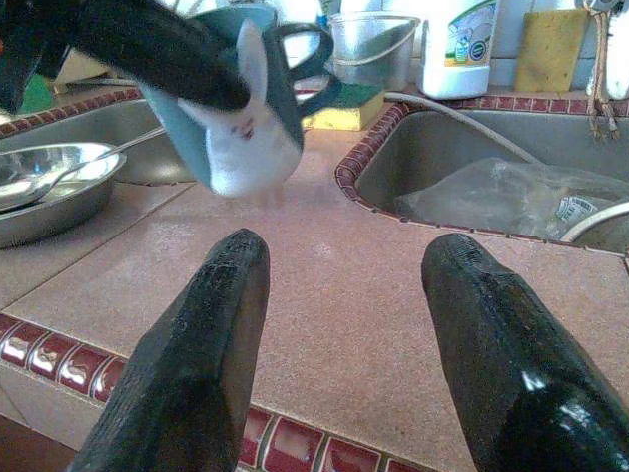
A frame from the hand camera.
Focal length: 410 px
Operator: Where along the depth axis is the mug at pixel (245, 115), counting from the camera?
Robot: 19.9 cm.
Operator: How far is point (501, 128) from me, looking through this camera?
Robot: 49.2 cm.
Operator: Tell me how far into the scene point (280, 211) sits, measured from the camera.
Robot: 27.3 cm.
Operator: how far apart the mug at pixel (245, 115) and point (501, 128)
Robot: 40.1 cm.
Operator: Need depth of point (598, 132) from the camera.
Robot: 45.6 cm.
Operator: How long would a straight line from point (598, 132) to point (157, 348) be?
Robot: 54.3 cm.
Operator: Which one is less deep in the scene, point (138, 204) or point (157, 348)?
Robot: Point (157, 348).
